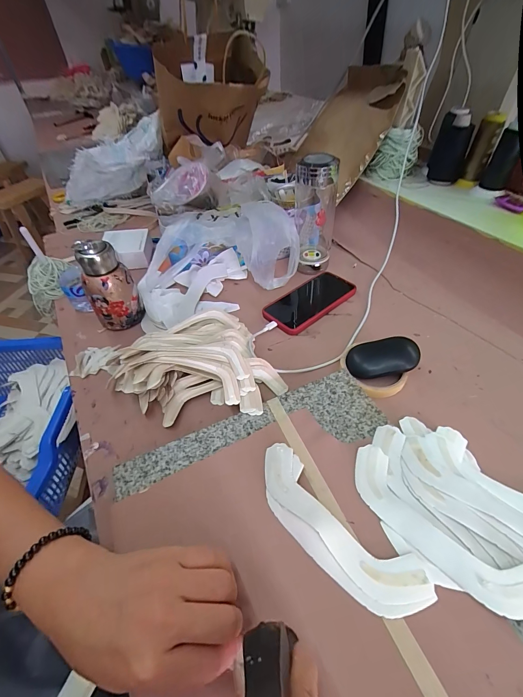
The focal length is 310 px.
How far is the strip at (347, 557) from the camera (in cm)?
27.6
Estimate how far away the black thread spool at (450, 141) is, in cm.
59.7
